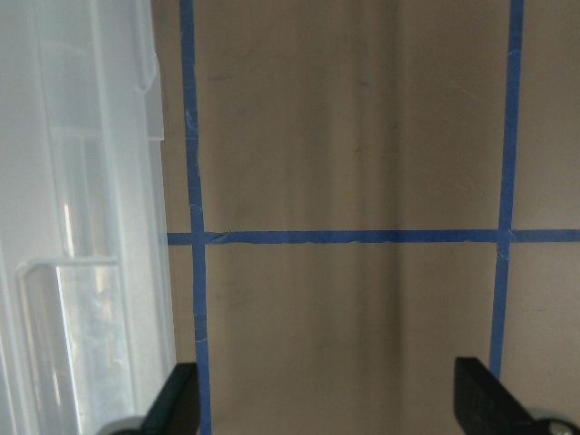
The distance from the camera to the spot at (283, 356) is 345 mm.
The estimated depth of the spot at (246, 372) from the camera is 348 mm.
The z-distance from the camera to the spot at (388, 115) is 310 mm.
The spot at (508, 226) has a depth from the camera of 322 mm.
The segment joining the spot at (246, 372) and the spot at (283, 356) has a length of 33 mm.
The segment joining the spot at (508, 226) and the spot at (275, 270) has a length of 183 mm.
